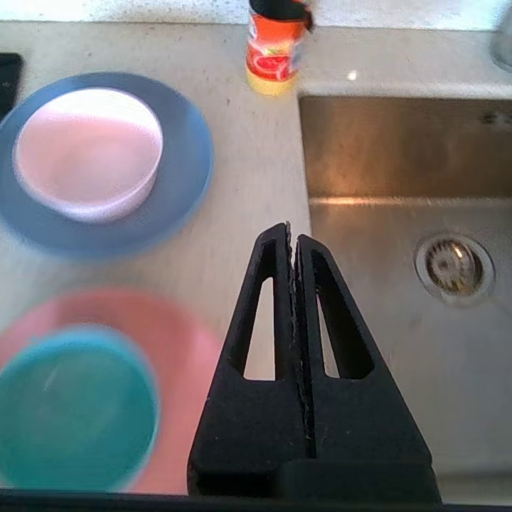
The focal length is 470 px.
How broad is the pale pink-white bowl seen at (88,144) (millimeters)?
It measures about 106mm.

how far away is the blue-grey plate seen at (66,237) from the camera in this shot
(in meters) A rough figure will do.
Close to 0.36m.

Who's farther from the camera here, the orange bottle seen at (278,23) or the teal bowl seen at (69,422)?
I'd go with the orange bottle.

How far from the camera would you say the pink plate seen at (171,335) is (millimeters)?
Roughly 340mm.

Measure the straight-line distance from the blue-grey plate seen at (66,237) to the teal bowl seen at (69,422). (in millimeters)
Straight line: 137mm.

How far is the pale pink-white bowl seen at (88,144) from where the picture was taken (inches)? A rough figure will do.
I'd estimate 15in.

